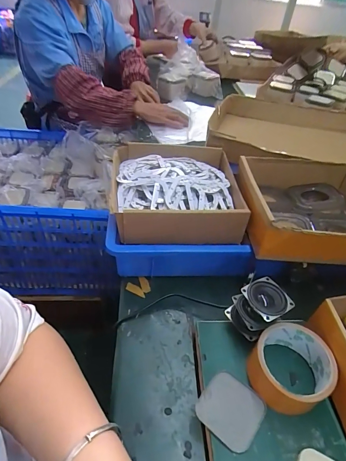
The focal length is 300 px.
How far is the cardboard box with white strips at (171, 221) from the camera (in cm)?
51.9
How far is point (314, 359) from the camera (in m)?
0.323
